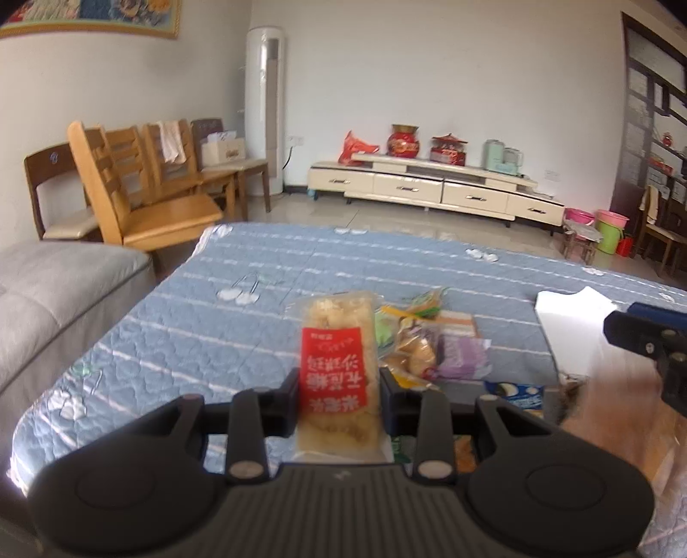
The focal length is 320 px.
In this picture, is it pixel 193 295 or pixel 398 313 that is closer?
pixel 398 313

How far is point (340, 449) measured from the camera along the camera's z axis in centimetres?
11.2

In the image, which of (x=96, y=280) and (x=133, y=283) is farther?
(x=133, y=283)

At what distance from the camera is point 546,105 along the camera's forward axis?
6.350ft

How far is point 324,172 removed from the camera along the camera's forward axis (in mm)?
2662

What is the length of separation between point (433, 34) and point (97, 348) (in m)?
3.00

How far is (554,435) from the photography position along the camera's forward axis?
0.208 ft

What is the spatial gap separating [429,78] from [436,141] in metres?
0.57

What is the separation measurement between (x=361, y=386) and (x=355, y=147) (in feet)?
9.46

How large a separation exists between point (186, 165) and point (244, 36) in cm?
154.1

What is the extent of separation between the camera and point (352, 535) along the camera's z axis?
0.04 meters

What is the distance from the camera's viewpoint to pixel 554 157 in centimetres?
213.3

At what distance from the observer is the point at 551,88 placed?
6.023 ft

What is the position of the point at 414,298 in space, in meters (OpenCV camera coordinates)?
(0.099, -0.004, 0.440)

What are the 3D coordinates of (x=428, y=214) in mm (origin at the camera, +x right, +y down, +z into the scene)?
(707, -717, 2548)

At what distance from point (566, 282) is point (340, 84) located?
105.83 inches

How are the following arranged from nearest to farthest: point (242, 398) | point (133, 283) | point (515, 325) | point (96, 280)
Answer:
point (242, 398), point (515, 325), point (96, 280), point (133, 283)

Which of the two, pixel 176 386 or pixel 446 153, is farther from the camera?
pixel 446 153

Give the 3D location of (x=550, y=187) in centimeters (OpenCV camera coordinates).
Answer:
(181.7, -99.8, 227.0)

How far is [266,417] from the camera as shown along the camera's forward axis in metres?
0.10

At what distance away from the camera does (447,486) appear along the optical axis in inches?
2.20

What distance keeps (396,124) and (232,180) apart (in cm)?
146.5

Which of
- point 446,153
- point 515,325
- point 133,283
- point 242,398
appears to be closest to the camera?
point 242,398
